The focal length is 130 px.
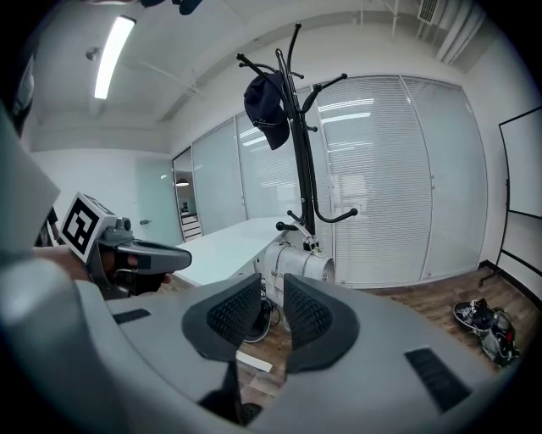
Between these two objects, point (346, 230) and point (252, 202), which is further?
point (252, 202)

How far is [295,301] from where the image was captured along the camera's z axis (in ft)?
0.311

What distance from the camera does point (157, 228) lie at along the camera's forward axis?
223.2 cm

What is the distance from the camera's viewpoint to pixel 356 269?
3.877 ft

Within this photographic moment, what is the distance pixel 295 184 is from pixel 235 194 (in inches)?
33.33

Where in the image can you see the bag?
(498, 341)

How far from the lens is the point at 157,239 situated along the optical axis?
7.263 feet

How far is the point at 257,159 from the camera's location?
4.892 ft

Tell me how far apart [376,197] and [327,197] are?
0.484 meters

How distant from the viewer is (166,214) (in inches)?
95.02

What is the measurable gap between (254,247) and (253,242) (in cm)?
8.7

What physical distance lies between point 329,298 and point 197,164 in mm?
2565

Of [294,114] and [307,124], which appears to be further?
[307,124]

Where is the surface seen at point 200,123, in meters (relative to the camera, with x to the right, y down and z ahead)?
(-1.300, -1.626, 1.849)

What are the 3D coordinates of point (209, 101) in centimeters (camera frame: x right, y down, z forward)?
(-110.1, -197.2, 168.3)

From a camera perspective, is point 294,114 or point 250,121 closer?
point 294,114

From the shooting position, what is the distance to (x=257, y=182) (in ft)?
5.069

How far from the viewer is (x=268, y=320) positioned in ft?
2.969
